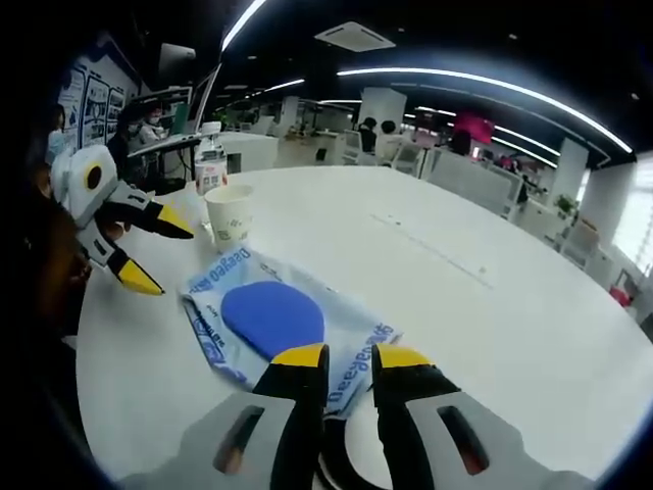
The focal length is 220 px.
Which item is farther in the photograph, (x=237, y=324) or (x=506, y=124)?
(x=506, y=124)

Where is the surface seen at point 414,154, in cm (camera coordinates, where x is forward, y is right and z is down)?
(286.9, 97.7, -137.5)

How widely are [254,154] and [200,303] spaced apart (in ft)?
6.505

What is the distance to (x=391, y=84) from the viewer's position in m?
3.969

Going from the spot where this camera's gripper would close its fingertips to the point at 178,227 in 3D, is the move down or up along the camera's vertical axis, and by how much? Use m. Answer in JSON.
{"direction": "up", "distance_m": 0.078}

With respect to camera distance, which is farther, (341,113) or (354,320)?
(341,113)

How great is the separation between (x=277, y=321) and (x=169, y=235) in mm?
149

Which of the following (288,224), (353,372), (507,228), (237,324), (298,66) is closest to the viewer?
(353,372)

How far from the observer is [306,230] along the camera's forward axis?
36.6 centimetres

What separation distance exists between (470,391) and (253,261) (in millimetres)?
276

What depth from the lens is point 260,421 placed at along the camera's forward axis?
0.043 meters

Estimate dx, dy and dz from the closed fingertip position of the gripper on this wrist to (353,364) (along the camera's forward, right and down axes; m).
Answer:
(0.021, -0.007, 0.033)

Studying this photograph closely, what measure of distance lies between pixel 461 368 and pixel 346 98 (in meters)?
5.680

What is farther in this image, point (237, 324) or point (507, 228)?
point (507, 228)

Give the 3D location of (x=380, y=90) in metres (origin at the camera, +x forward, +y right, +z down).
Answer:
(4.141, 0.765, -3.778)

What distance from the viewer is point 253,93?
4.175 m

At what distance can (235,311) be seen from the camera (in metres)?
0.180

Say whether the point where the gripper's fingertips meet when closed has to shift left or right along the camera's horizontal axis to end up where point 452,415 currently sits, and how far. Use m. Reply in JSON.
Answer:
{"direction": "right", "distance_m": 0.021}

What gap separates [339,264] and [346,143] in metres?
3.732

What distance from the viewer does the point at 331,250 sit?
32.3 centimetres

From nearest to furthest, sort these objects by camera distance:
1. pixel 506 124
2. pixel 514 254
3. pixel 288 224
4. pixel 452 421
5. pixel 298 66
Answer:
pixel 452 421
pixel 288 224
pixel 514 254
pixel 506 124
pixel 298 66

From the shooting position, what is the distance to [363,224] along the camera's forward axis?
0.420 meters

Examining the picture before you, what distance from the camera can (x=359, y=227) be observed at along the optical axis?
407 millimetres

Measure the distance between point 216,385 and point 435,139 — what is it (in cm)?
380.5

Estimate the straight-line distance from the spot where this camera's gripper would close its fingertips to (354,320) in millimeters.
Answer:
68

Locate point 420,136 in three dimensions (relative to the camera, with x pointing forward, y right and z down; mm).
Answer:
(3190, 1236, -1905)

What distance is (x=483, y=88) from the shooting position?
2.721 m
